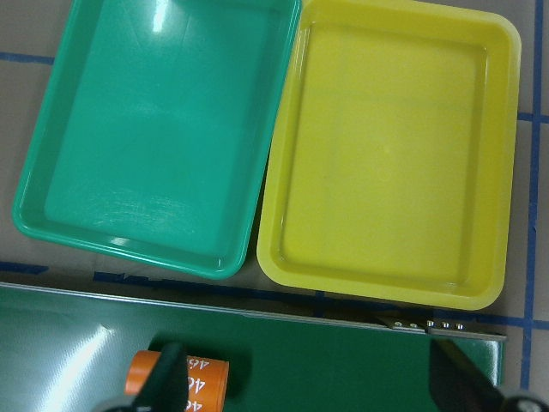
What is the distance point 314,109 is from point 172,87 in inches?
6.40

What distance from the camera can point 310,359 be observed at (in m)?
0.365

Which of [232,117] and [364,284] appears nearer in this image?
[364,284]

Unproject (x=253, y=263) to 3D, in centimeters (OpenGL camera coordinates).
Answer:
(-2.5, -6.3, -44.0)

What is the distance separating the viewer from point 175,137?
44.7 centimetres

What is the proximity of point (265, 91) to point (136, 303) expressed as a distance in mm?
257

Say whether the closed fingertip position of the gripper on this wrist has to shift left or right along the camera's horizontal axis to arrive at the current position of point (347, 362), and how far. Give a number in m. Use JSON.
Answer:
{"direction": "right", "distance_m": 0.054}

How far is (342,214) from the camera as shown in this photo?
1.460 feet

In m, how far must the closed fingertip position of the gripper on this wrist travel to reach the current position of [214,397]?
0.206

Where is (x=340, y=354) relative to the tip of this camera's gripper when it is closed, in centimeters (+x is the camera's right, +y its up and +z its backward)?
(4.8, -7.8, -20.6)

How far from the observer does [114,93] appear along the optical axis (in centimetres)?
45.1

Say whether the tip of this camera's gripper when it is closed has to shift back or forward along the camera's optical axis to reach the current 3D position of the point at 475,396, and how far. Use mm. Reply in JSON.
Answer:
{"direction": "back", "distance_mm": 50}

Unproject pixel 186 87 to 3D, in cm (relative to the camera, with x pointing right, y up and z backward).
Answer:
(-10.2, 13.5, -45.3)

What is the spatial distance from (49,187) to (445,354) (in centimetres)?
44.0

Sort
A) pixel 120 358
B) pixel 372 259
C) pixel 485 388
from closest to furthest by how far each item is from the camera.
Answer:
pixel 485 388 → pixel 120 358 → pixel 372 259

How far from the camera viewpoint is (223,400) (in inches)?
13.23

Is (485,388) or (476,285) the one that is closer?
(485,388)

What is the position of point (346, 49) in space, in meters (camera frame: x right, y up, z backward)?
(0.081, 0.182, -0.463)

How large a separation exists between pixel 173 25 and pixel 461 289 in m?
0.436

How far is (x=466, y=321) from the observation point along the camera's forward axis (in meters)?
0.438

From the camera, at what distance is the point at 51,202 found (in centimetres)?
43.9

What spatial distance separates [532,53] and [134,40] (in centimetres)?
46.6

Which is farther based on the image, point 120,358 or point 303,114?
point 303,114

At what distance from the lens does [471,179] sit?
45.1 cm

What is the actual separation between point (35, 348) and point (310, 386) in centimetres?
25.2

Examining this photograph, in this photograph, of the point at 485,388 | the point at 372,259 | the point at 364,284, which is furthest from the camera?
the point at 372,259

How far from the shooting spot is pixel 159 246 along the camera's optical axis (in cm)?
43.1
